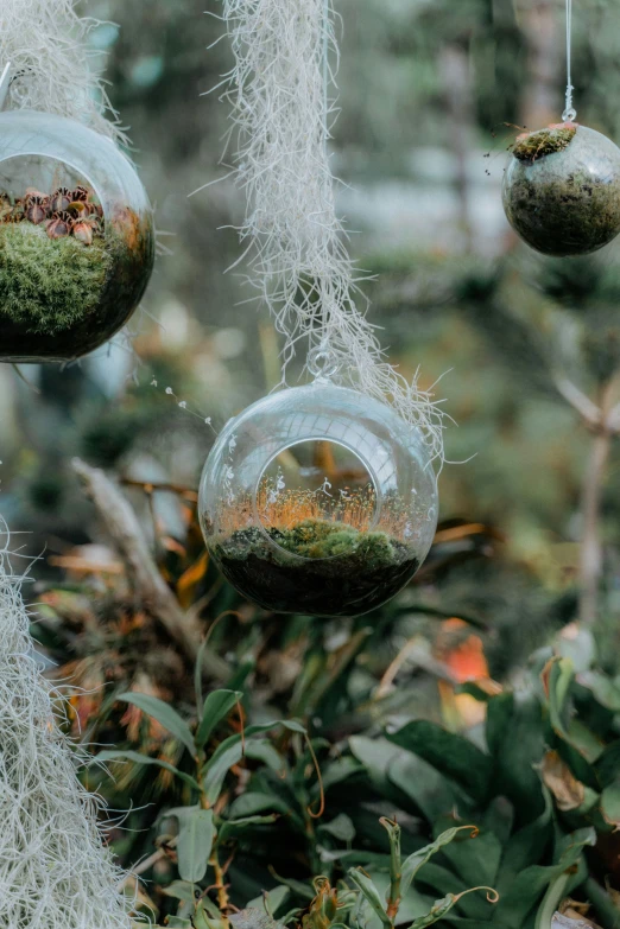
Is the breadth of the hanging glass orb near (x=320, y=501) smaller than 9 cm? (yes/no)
no

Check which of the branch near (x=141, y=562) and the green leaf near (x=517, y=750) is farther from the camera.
the branch

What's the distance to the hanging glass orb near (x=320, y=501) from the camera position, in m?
roughly 0.766 m

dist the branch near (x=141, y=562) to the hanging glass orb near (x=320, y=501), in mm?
roughly 364 mm

